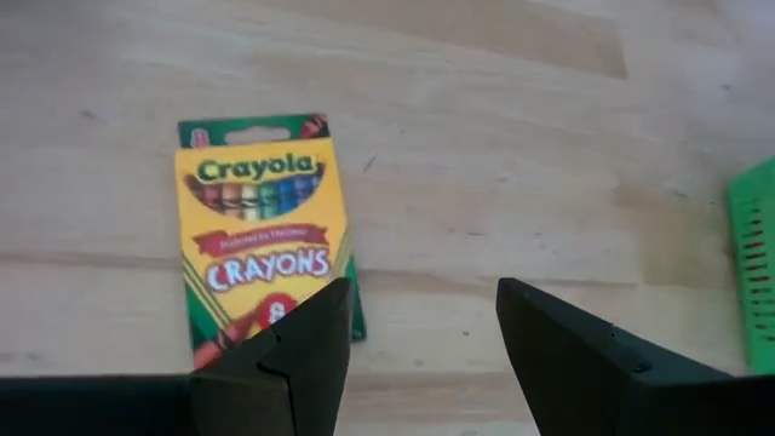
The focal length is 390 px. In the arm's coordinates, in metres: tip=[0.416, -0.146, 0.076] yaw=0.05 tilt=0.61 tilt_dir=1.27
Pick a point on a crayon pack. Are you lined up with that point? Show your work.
Crayon pack: at (263, 236)
Going straight down, the gripper lands at: (371, 298)
Gap right in the image ≈ -0.052 m
Gap up in the image ≈ 0.028 m
Image right, in the arm's axes = (cos(yaw), sin(yaw)) = (cos(0.05), sin(0.05)) = (0.999, 0.050)
Image up, in the arm's axes = (-sin(yaw), cos(yaw)) = (-0.050, 0.999)
Move = gap right × image right + gap up × image up = -0.052 × (0.999, 0.050) + 0.028 × (-0.050, 0.999) = (-0.053, 0.025) m
Target = tip + move = (0.416, -0.146) + (-0.053, 0.025) = (0.363, -0.121) m
Distance to move = √((-0.053)² + 0.025²) = 0.059 m
Lined up (within 0.02 m)? 0.059 ≥ 0.02, so no
